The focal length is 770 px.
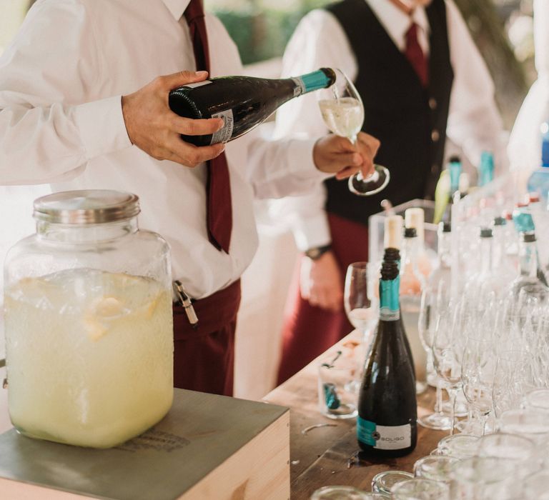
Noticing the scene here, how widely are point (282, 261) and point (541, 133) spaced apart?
137 cm

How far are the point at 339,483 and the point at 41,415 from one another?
47 cm

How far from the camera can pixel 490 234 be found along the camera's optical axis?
5.09 feet

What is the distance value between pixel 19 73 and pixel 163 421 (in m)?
0.78

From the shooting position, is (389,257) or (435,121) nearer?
(389,257)

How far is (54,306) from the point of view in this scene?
896 millimetres

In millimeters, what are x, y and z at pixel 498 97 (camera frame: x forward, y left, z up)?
(5039, -1465, 998)

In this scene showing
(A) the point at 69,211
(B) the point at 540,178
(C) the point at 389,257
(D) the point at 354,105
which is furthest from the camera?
(B) the point at 540,178

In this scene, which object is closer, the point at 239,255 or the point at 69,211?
the point at 69,211

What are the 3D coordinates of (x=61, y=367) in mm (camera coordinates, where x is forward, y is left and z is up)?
(908, 250, -138)

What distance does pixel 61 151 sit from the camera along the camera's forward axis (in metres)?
1.37

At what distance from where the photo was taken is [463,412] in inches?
54.0

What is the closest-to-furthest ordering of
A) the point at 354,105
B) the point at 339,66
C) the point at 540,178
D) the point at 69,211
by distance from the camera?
the point at 69,211
the point at 354,105
the point at 540,178
the point at 339,66

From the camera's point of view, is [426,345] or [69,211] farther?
[426,345]

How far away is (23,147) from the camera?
4.44 ft

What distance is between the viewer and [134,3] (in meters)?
1.63

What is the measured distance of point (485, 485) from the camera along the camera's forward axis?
752 mm

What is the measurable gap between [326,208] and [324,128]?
30 cm

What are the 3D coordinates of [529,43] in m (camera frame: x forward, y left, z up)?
(4.96, -1.64, 1.33)

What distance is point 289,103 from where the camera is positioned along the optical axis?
2.68 m

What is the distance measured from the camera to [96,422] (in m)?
0.92

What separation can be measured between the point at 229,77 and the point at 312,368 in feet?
2.07

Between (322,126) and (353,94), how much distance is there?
961 mm
